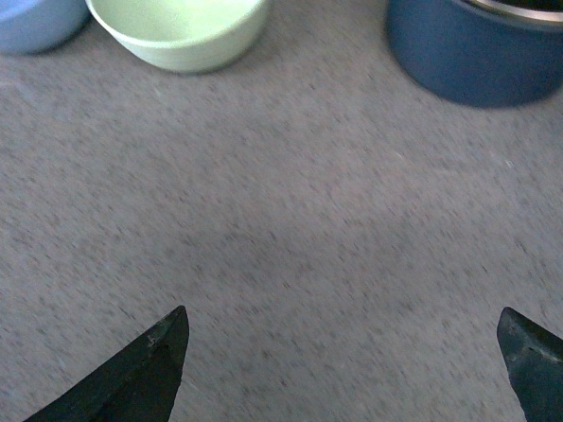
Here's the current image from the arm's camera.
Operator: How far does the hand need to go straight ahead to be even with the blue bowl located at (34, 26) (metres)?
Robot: Around 0.238 m forward.
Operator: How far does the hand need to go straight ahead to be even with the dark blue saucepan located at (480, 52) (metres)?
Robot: Around 0.187 m forward.
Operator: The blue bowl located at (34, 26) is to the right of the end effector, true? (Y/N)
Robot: N
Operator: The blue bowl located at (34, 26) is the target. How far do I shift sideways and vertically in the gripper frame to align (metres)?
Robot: Go 0.207 m to the left and 0.063 m up.
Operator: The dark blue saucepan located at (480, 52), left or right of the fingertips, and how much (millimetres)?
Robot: Estimate: 104 mm to the right.
